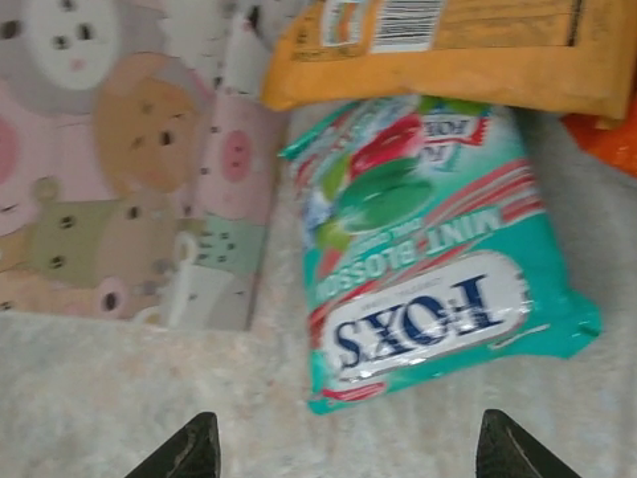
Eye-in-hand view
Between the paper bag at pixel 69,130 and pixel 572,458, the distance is 23.8 centimetres.
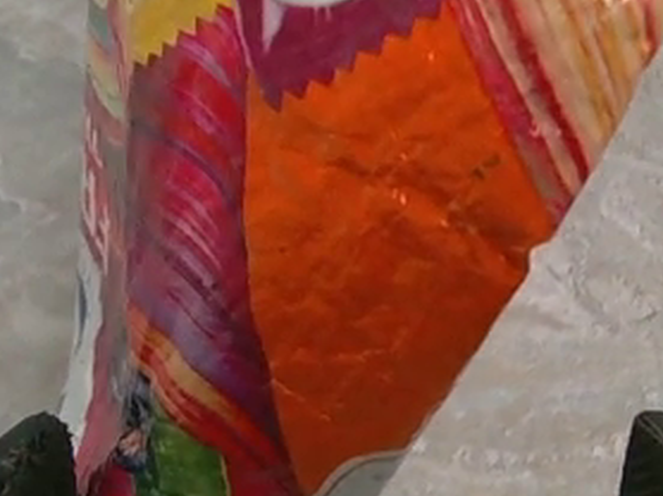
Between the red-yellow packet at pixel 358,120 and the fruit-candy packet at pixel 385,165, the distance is 0.4 centimetres.
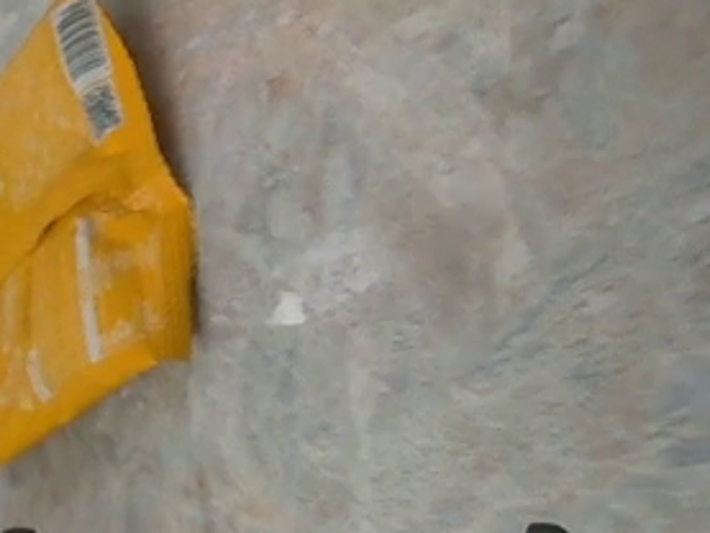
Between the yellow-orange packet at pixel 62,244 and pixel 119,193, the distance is 2.5 centimetres.
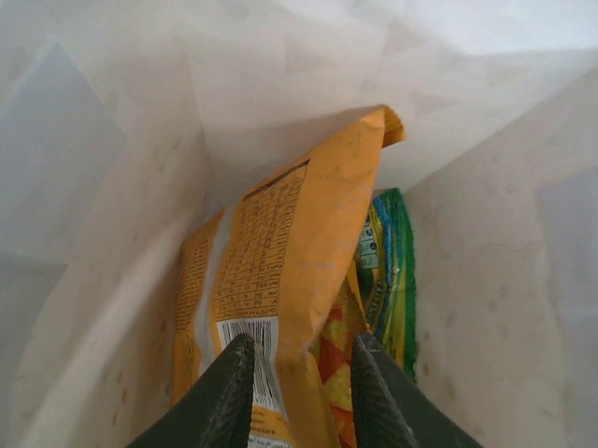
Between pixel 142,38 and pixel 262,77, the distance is 4.0 centimetres.
